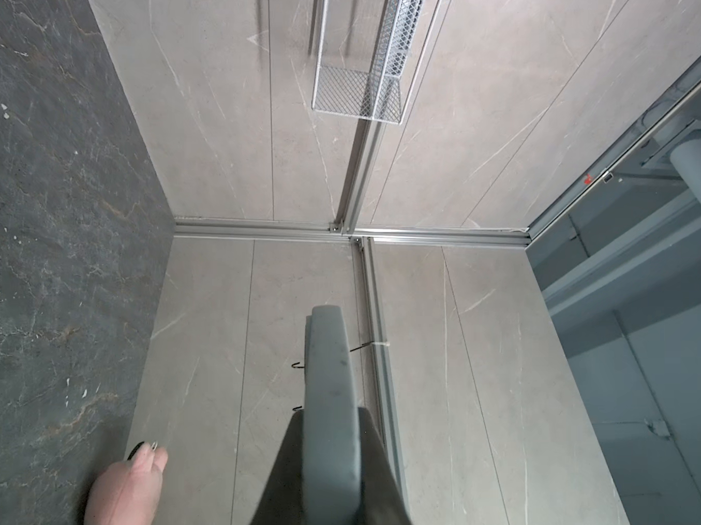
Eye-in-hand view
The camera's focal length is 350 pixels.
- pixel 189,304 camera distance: 77 cm
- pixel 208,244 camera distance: 84 cm
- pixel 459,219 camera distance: 93 cm
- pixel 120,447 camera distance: 56 cm
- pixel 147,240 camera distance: 62 cm
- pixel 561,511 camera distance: 72 cm
